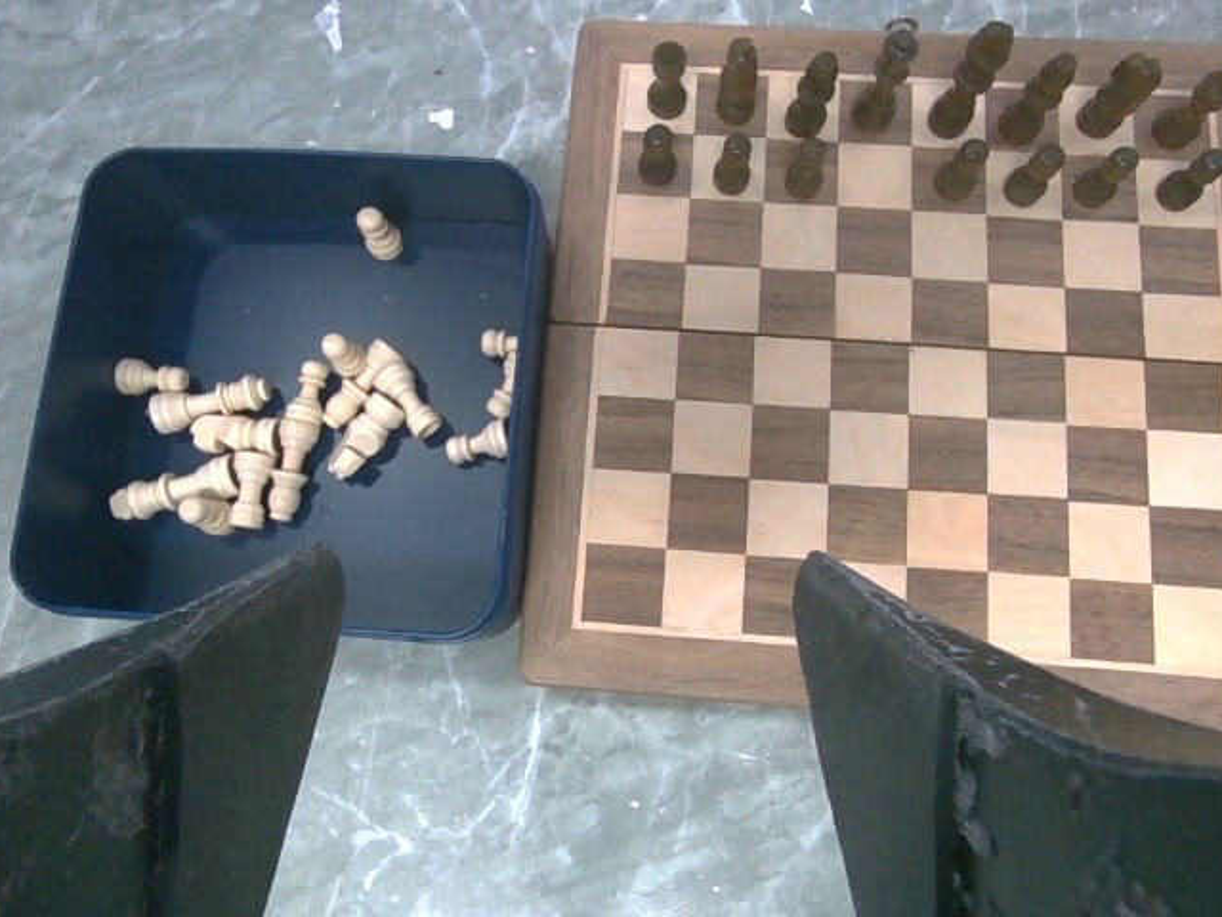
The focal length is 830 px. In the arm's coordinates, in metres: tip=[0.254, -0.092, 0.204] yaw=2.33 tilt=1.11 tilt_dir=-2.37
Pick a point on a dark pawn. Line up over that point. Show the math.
Dark pawn: at (1182, 186)
Where the gripper would land: (599, 606)
Gap right in the picture ≈ 0.232 m
Gap up in the picture ≈ 0.166 m
Picture right, in the arm's axes = (cos(yaw), sin(yaw)) = (cos(2.33), sin(2.33)) = (-0.688, 0.725)
Picture up, in the arm's axes = (-sin(yaw), cos(yaw)) = (-0.725, -0.688)
Move = gap right * picture right + gap up * picture up = 0.232 * (-0.688, 0.725) + 0.166 * (-0.725, -0.688) = (-0.280, 0.054) m
Goal = tip + move = (0.254, -0.092) + (-0.280, 0.054) = (-0.026, -0.038) m
Length of the move = sqrt((-0.280)^2 + 0.054^2) = 0.285 m
Lined up before the move (within 0.02 m)? 0.285 >= 0.02, so no
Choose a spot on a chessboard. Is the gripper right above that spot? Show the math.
Chessboard: at (907, 381)
Where the gripper would land: (599, 606)
Gap right in the picture ≈ 0.122 m
Gap up in the picture ≈ 0.089 m
Picture right, in the arm's axes = (cos(yaw), sin(yaw)) = (cos(2.33), sin(2.33)) = (-0.688, 0.725)
Picture up, in the arm's axes = (-sin(yaw), cos(yaw)) = (-0.725, -0.688)
Move = gap right * picture right + gap up * picture up = 0.122 * (-0.688, 0.725) + 0.089 * (-0.725, -0.688) = (-0.148, 0.027) m
Goal = tip + move = (0.254, -0.092) + (-0.148, 0.027) = (0.106, -0.065) m
Length of the move = sqrt((-0.148)^2 + 0.027^2) = 0.150 m
Lined up (within 0.02 m)? 0.150 >= 0.02, so no
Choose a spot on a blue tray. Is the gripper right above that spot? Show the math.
Blue tray: at (222, 268)
Where the gripper would land: (599, 606)
Gap right in the picture ≈ -0.175 m
Gap up in the picture ≈ 0.152 m
Picture right, in the arm's axes = (cos(yaw), sin(yaw)) = (cos(2.33), sin(2.33)) = (-0.688, 0.725)
Picture up, in the arm's axes = (-sin(yaw), cos(yaw)) = (-0.725, -0.688)
Move = gap right * picture right + gap up * picture up = -0.175 * (-0.688, 0.725) + 0.152 * (-0.725, -0.688) = (0.010, -0.231) m
Goal = tip + move = (0.254, -0.092) + (0.010, -0.231) = (0.264, -0.323) m
Length of the move = sqrt(0.010^2 + (-0.231)^2) = 0.231 m
Lined up (within 0.02 m)? 0.231 >= 0.02, so no
